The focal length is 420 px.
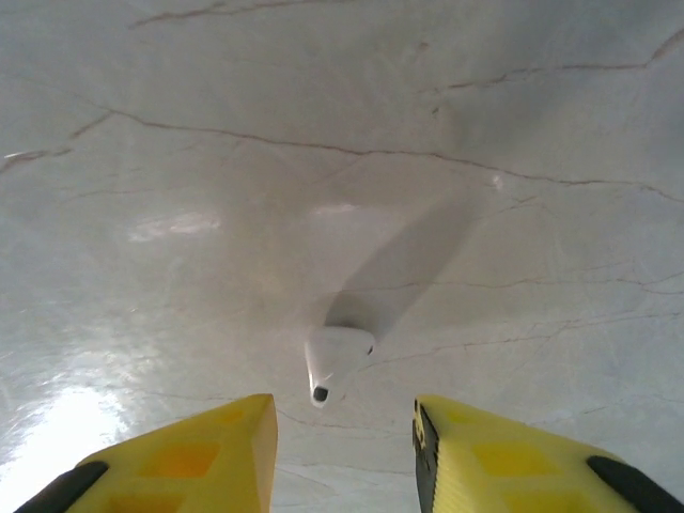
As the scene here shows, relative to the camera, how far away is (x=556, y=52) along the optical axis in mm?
66

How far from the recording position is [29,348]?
0.11 m

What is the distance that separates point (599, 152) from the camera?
0.08 meters

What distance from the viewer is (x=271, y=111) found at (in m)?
0.07

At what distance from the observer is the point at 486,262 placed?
91 mm

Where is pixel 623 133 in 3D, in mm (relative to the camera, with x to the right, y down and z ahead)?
(51, -22, 74)

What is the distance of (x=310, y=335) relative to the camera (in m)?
0.11

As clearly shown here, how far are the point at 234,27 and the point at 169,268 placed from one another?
53 millimetres

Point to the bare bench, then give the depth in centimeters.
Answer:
(160, 160), 7.8 centimeters

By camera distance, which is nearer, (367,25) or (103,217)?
(367,25)

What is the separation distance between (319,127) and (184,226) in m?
0.04

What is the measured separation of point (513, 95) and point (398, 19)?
23 millimetres

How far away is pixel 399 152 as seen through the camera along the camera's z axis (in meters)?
0.08

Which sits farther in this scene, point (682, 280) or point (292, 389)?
point (292, 389)

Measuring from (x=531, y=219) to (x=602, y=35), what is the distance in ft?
0.11

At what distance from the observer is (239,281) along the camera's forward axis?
0.314 ft

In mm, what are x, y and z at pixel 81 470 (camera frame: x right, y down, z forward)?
(-38, 32, 62)

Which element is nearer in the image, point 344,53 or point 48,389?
point 344,53
